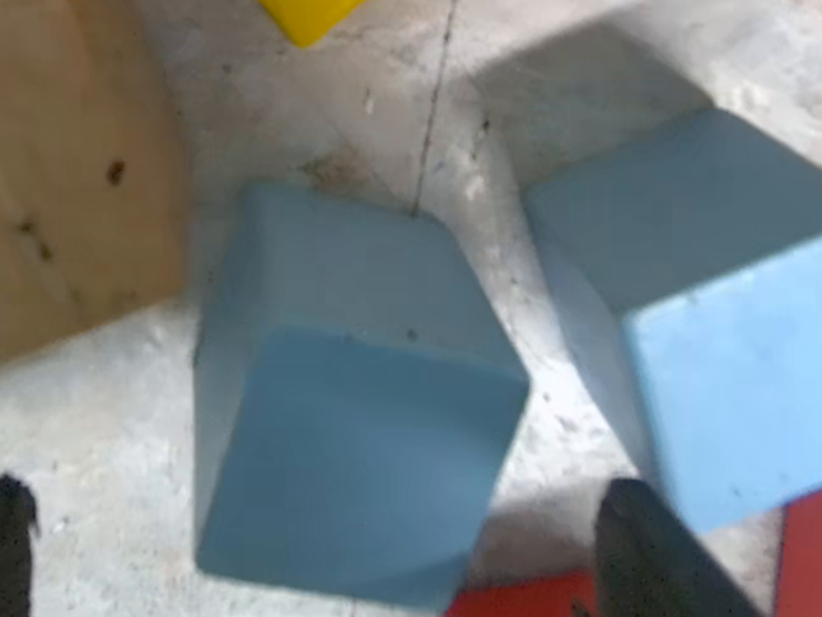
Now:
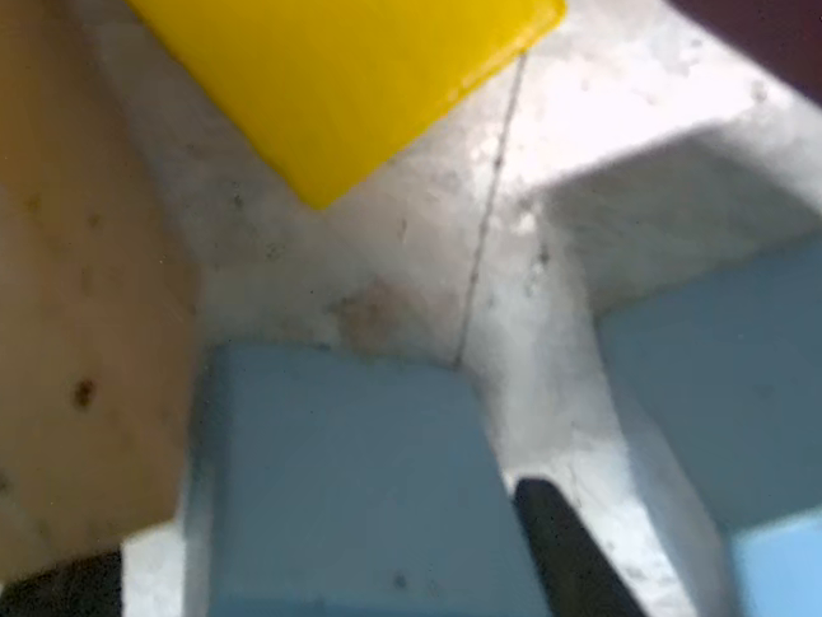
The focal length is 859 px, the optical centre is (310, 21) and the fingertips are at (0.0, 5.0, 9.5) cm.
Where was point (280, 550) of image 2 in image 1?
[312, 296]
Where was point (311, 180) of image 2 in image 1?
[297, 18]
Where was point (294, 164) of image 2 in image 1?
[283, 4]
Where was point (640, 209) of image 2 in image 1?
[566, 82]
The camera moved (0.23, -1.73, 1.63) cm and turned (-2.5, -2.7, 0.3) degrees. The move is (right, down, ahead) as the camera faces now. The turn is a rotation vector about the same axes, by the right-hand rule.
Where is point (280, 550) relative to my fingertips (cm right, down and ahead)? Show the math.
Match in image 1: (312, 296)
Lens distortion: small
Corrected for the turn = (312, 296) rotated by (2.5, 2.7, -0.3) degrees = (354, 255)
Disparity in y = 255 - 550 = -295 px
Pixels from centre = 255 - 21 = 234 px
Depth = (focal length * move down - pixels from centre * move ahead) / disparity = (859 * (-1.73) - 234 * 1.63) / (-295) = (-1486.07 - 381.42) / (-295) = -1867.49 / (-295) = 6.3 cm
Right of the camera: about -0.2 cm
Down from the camera: about 3.7 cm
From the fingertips = (right, down, depth) - fingertips = (-0.2, 3.7, 6.3) - (0.0, 5.0, 9.5) = (-0.2, -1.3, -3.2) cm
Between the fingers? no
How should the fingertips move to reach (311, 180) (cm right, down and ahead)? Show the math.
Match in image 1: (297, 18)
Lens distortion: small
Corrected for the turn = (297, 18) rotated by (2.5, 2.7, -0.3) degrees = (337, -20)
Disparity in y = -20 - 180 = -200 px
Pixels from centre = -20 - 21 = -41 px
Depth = (focal length * move down - pixels from centre * move ahead) / disparity = (859 * (-1.73) - (-41) * 1.63) / (-200) = (-1486.07 - (-66.83)) / (-200) = -1419.24 / (-200) = 7.1 cm
Right of the camera = (x - centre x) * depth / focal length = (311 - 310) * 7.1 / 859 = 0.0 cm
Down from the camera = (y - centre y) * depth / focal length = (180 - 21) * 7.1 / 859 = 1.3 cm
From the fingertips = (right, down, depth) - fingertips = (0.0, 1.3, 7.1) - (0.0, 5.0, 9.5) = (0.0, -3.7, -2.4) cm
Between the fingers? no
